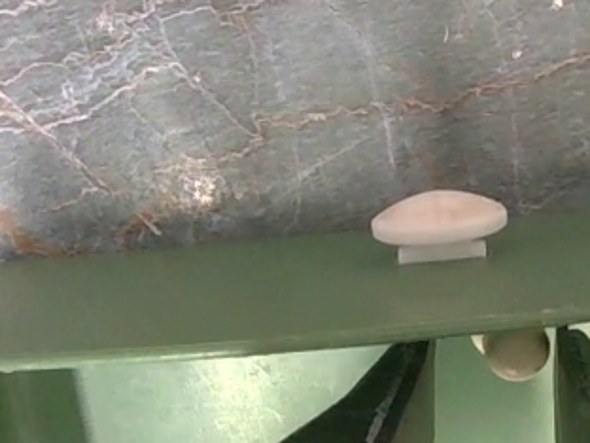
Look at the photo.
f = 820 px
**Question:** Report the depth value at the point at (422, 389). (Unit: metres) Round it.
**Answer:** 0.12 metres

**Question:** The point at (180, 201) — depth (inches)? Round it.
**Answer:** 7 inches

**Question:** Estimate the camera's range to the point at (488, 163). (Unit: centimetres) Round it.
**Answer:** 16 centimetres

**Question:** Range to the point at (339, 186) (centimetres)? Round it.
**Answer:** 17 centimetres

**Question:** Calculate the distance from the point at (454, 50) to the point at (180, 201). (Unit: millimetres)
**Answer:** 62 millimetres

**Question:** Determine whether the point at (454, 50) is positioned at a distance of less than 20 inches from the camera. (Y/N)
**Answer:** Y

